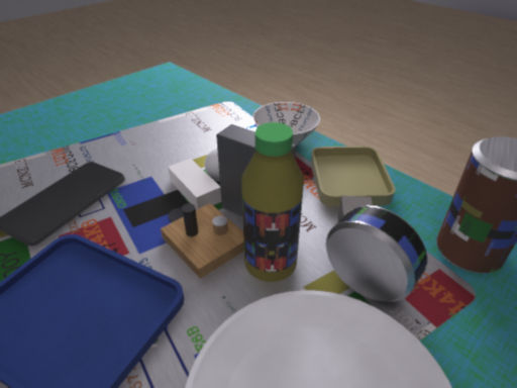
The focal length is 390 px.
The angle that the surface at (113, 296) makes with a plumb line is 90 degrees.
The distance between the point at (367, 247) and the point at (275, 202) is 0.087 m.
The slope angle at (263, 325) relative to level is 24 degrees.
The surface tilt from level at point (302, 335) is 0 degrees.
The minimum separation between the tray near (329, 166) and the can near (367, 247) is 0.078 m.
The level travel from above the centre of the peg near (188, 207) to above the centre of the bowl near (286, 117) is 0.229 m.
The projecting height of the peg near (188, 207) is 0.034 m.
